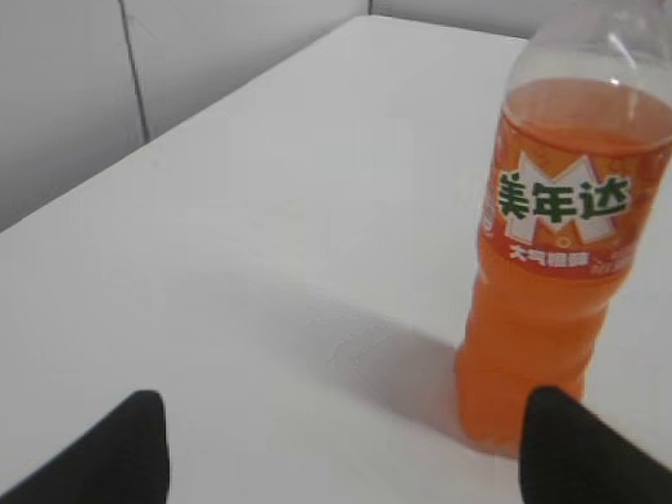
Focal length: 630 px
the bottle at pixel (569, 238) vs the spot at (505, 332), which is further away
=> spot at (505, 332)
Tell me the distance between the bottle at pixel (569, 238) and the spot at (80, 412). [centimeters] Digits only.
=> 24.5
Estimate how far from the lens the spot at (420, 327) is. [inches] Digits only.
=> 14.4
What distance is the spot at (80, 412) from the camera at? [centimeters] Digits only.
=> 31.8
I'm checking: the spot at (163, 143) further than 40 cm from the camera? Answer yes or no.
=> yes
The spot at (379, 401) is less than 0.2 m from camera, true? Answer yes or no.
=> no
